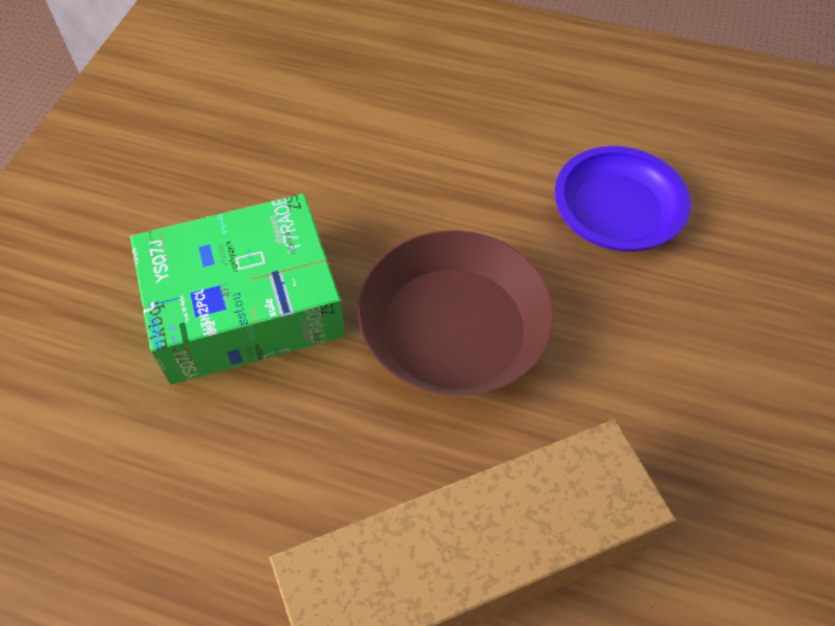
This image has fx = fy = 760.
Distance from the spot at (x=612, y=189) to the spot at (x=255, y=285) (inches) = 8.0 in
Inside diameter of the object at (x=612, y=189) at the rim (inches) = 2.4 in
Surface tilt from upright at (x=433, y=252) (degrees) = 33°
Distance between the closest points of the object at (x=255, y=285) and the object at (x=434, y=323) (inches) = 0.3 in
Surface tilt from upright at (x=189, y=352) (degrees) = 0°
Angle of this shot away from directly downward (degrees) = 33°
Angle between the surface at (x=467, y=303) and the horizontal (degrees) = 0°
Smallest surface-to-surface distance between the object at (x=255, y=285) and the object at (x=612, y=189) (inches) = 5.0 in
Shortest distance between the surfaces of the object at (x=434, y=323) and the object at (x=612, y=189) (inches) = 1.6 in
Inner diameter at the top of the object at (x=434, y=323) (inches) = 3.5 in
